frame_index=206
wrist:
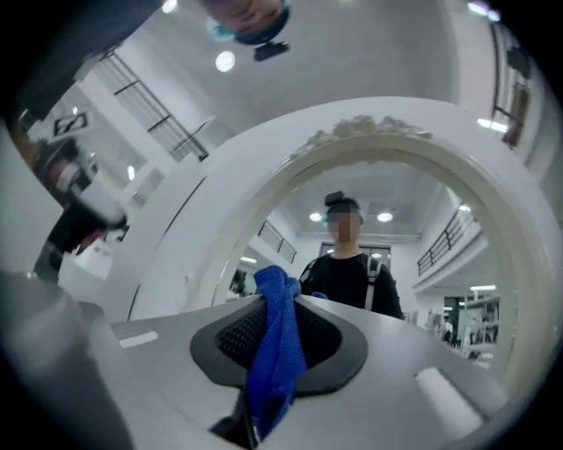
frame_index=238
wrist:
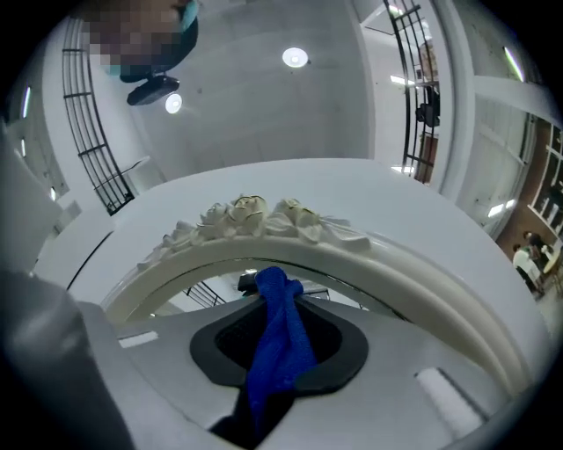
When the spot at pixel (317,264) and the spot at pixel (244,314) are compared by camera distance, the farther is the spot at pixel (317,264).
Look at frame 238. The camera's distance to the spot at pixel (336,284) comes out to 5.1 inches.
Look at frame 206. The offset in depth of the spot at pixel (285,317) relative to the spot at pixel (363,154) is -6.7 inches.
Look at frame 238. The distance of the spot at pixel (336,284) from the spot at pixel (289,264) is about 2.2 inches.
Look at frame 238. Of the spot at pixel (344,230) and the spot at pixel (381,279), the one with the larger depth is the spot at pixel (344,230).
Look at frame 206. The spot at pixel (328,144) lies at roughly 10.5 inches from the camera.
